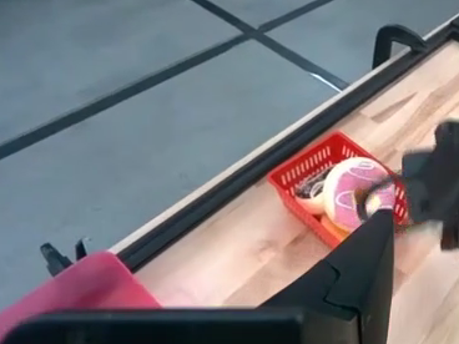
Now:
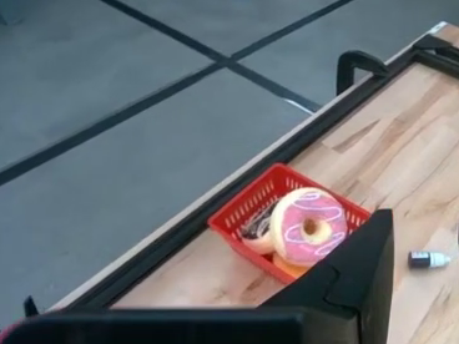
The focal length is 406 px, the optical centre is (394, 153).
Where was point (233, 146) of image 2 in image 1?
[259, 116]
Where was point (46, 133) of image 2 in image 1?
[81, 94]
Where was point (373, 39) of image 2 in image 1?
[402, 16]
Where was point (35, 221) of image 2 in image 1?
[71, 176]
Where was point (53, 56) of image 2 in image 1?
[87, 19]
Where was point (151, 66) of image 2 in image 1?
[181, 34]
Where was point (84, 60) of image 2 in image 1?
[117, 24]
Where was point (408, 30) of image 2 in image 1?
[435, 10]
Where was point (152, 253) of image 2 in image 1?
[204, 204]
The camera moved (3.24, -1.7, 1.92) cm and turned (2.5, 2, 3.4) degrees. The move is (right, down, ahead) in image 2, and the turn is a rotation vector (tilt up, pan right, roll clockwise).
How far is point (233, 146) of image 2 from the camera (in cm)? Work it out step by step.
Same point in image 1: (259, 116)
Lens distortion: small
Corrected for the turn = (259, 116) rotated by (-2.5, -2, -3.4) degrees = (242, 142)
Shift in x = 242 − 233 = 9 px, too small to triangulate
Estimated depth ≈ 177.4 cm
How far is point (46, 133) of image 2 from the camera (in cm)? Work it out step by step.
Same point in image 1: (81, 94)
Lens distortion: too large to triangulate
Estimated depth ≈ 172.9 cm
